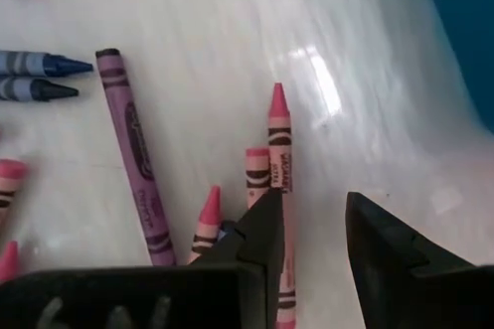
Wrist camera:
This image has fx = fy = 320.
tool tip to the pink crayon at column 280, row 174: 1.6 centimeters
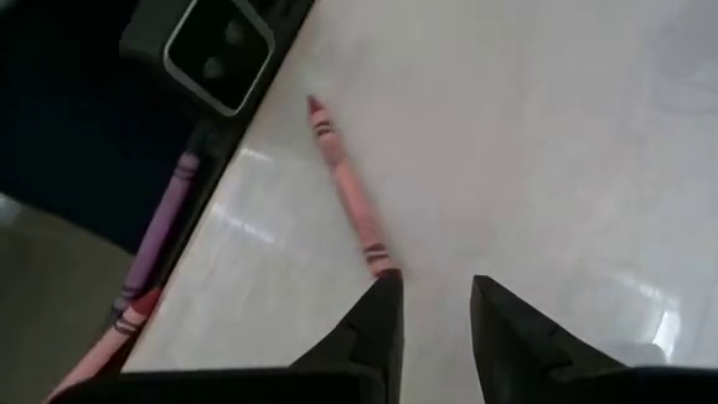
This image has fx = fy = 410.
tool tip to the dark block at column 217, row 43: 14.0 centimeters
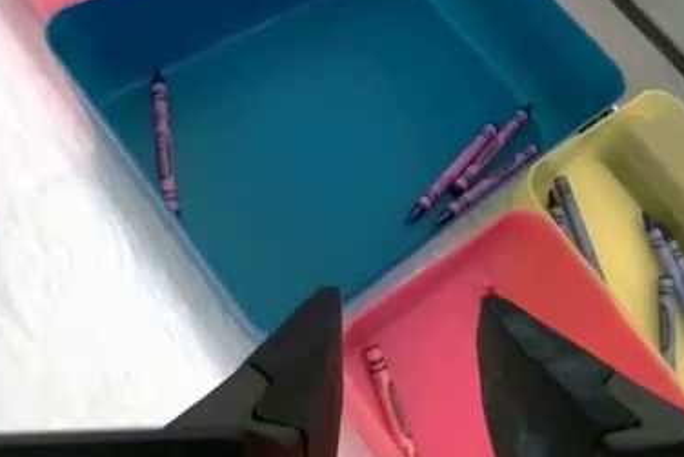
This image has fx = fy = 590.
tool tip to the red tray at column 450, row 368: 20.9 centimeters
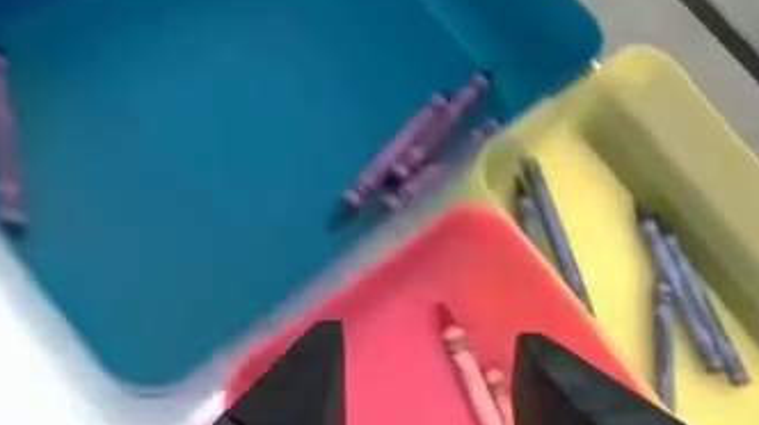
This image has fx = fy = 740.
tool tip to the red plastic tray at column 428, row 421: 19.9 centimeters
